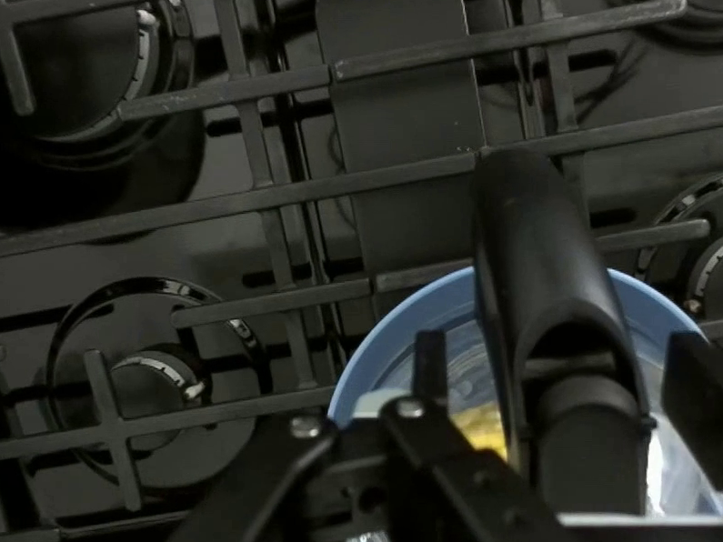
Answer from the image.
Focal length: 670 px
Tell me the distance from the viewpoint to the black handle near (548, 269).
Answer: 15.4 cm
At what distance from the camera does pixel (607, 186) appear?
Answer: 35.8 cm
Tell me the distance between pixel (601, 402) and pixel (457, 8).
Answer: 25.6 cm
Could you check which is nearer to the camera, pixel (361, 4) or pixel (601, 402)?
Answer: pixel (601, 402)
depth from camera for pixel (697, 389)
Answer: 13.6 cm
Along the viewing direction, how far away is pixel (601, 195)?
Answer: 35.9 cm
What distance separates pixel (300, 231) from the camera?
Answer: 35.4 cm
